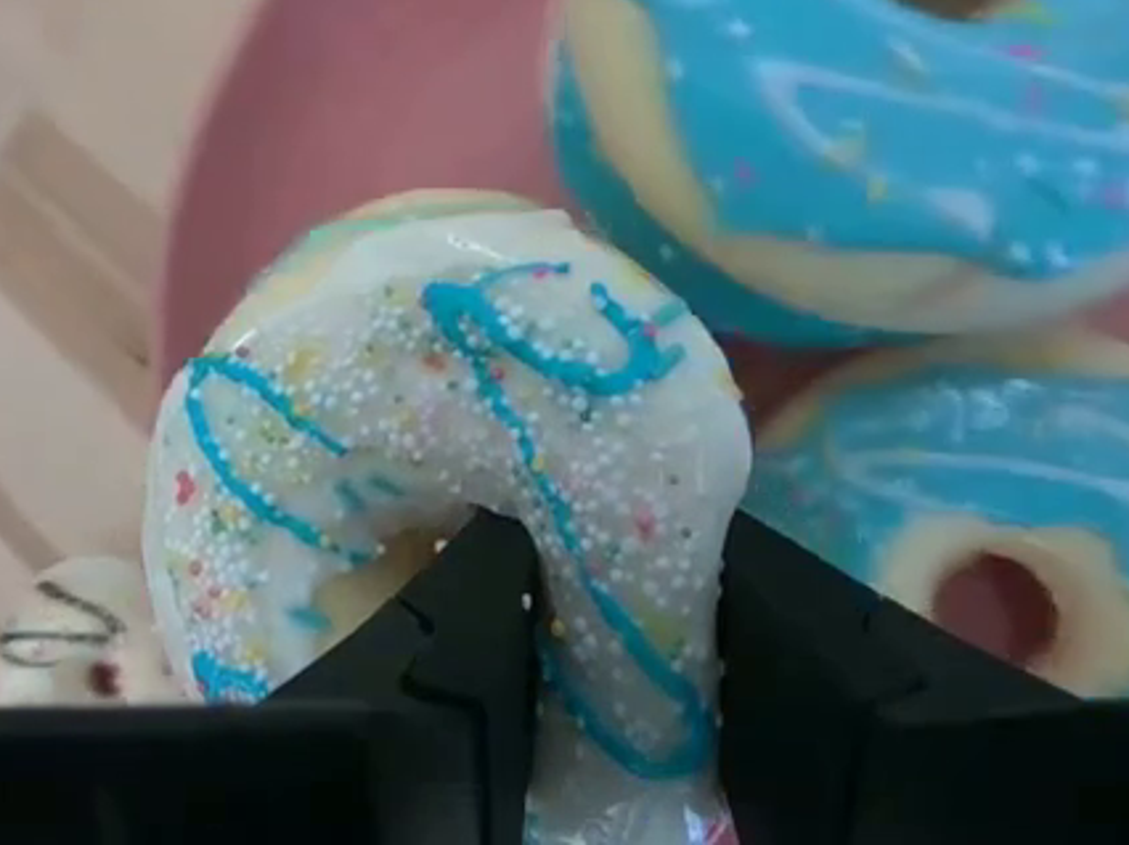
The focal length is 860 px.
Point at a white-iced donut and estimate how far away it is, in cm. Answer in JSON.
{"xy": [467, 422], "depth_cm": 8.5}
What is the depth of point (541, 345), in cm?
8.3
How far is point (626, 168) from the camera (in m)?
0.088
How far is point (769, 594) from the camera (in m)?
0.076
